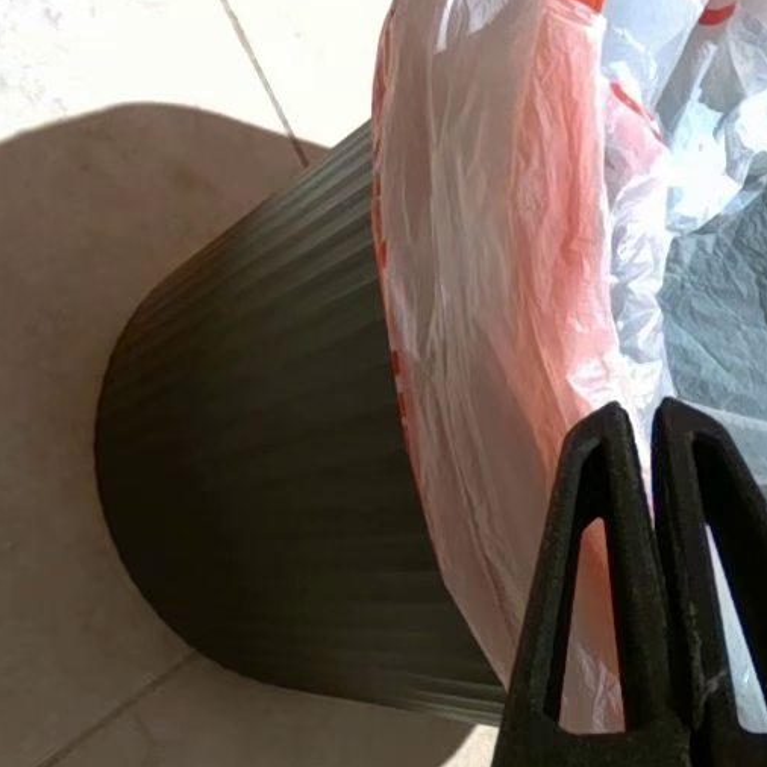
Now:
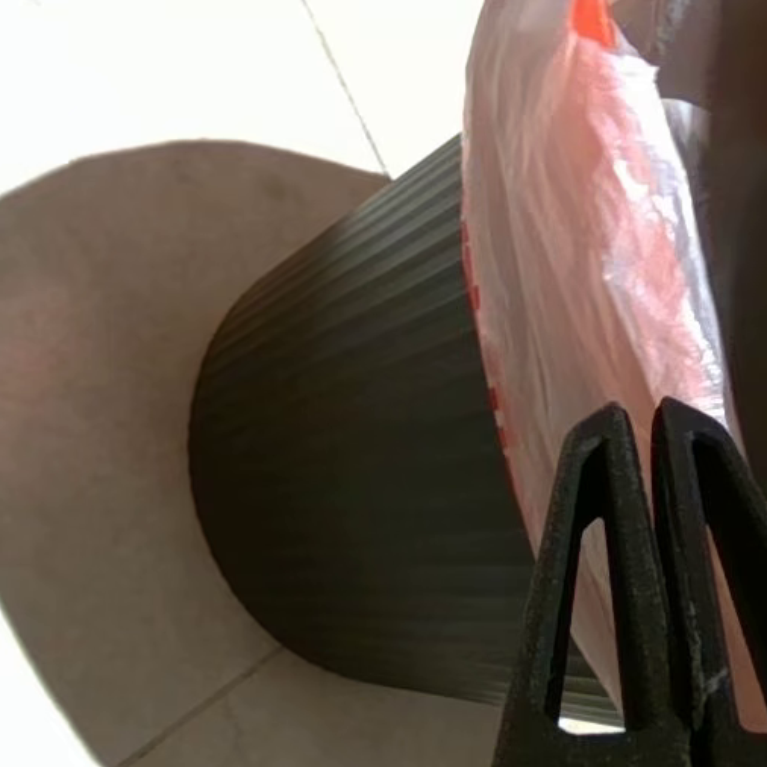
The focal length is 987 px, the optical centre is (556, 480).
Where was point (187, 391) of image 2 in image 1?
[91, 390]
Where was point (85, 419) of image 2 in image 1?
out of view
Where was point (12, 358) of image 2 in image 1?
out of view
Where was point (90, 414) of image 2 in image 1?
out of view
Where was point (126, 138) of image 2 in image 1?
[22, 125]
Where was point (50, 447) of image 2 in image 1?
out of view
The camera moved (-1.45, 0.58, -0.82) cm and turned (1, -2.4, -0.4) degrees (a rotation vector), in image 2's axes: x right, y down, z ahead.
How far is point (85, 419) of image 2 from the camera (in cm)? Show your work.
Same point in image 1: out of view, so can't triangulate
Estimated depth ≈ 35.4 cm
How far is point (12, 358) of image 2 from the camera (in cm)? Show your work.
Same point in image 1: out of view, so can't triangulate
Estimated depth ≈ 34.0 cm
